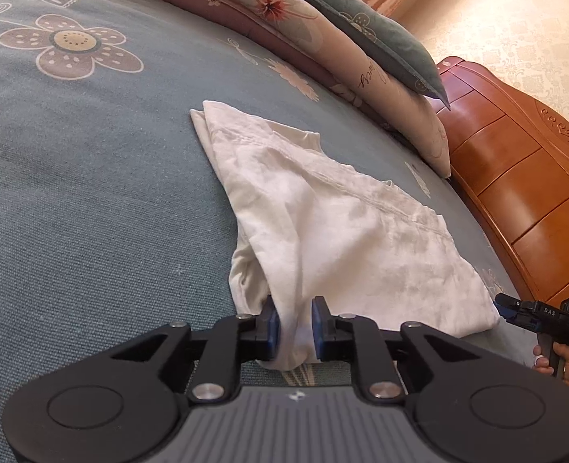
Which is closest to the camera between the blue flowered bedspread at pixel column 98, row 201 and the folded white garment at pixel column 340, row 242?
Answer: the blue flowered bedspread
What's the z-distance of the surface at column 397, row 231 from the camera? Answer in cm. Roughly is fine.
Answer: around 34 cm
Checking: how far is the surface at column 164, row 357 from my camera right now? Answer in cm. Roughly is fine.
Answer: around 7 cm
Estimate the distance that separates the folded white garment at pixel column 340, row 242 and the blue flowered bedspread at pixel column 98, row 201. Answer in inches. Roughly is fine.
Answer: around 6 in
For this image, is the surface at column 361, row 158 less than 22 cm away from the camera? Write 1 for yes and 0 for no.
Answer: 0
